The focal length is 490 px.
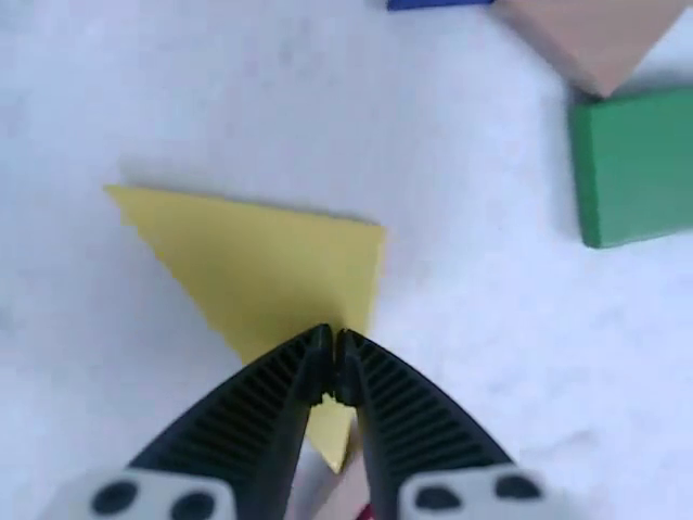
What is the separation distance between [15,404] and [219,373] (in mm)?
59

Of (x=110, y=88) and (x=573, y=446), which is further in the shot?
(x=573, y=446)

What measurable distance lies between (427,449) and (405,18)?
0.320ft

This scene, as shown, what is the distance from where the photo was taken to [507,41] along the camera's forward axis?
0.122 m

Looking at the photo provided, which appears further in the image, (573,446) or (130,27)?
(573,446)

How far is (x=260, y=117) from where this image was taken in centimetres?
12.4

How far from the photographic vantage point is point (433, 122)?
126mm

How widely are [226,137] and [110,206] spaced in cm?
3.6

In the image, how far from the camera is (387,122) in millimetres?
125

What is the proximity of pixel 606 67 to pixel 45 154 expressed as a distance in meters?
0.141

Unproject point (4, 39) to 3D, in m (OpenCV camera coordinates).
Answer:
(-0.080, -0.052, 0.115)

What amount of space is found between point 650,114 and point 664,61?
17mm

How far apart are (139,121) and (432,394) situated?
0.096 metres

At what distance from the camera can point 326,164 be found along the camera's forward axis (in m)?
0.128

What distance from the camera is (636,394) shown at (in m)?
0.148

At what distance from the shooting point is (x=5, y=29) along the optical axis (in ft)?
0.376

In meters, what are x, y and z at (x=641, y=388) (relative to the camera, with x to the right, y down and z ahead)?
(0.090, 0.039, 0.148)

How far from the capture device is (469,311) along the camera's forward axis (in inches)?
5.47

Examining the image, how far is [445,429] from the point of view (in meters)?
0.090

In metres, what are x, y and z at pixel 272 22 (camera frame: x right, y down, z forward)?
(-0.017, -0.056, 0.117)
